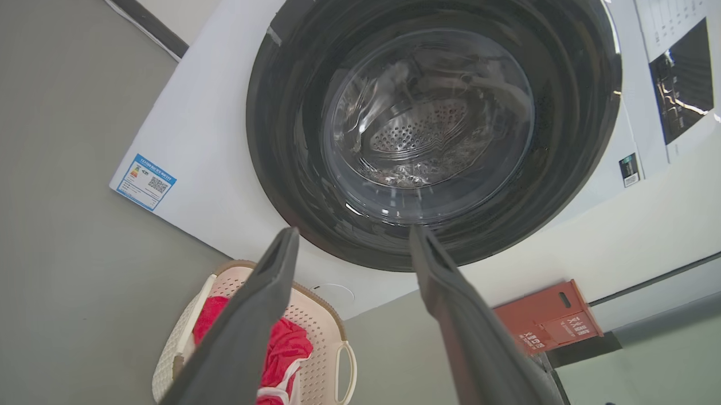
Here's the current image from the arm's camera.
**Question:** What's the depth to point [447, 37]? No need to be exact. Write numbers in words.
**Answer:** Thirty-eight centimetres

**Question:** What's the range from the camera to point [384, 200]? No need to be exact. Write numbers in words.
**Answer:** Fifty-nine centimetres

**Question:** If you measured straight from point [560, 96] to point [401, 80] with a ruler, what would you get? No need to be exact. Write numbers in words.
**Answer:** Twenty-three centimetres

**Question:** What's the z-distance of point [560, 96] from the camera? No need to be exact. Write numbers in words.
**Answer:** Forty centimetres

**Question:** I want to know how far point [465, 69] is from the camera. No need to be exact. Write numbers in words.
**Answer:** Forty-two centimetres

